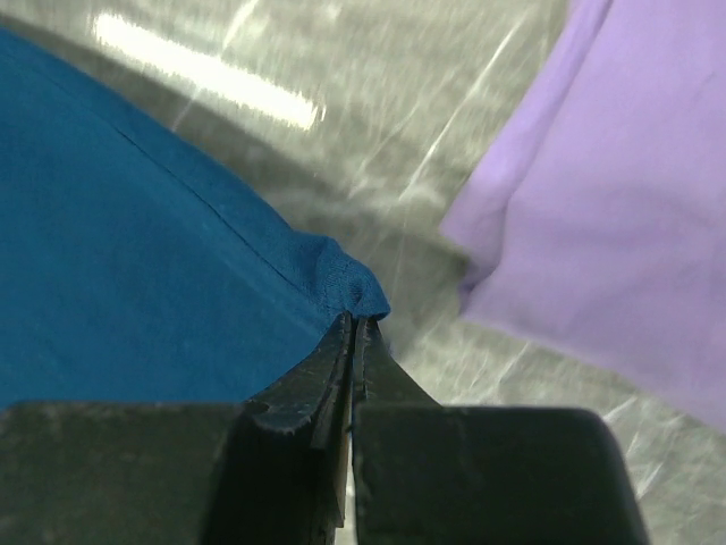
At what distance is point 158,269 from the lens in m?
0.223

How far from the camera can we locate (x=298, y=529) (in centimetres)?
6.1

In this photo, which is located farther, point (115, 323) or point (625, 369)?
point (115, 323)

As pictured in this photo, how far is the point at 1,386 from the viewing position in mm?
262

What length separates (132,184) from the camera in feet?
0.703

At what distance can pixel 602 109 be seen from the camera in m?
0.194

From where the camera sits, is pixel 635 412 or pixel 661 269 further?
pixel 635 412

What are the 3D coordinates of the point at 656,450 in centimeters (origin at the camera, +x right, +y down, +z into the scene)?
(16.4, 10.4, 25.4)

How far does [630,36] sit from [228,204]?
185 millimetres

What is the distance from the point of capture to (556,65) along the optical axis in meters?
0.196

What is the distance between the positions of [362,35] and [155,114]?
0.383 feet

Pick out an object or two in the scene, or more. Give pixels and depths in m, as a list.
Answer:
- navy hem [353, 283]: 0.152 m

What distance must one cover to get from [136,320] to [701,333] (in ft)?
0.935

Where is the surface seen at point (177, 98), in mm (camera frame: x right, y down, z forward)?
(-102, -91, 233)

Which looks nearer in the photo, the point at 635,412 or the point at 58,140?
the point at 58,140

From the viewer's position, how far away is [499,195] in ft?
0.699

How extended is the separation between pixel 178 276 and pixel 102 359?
7.6 cm

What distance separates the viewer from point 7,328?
0.252m
